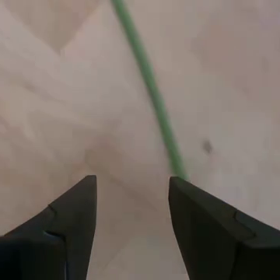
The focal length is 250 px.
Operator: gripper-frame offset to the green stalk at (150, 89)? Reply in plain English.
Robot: Looks like 0.4 inches right, 1.3 inches up and 1.7 inches forward.
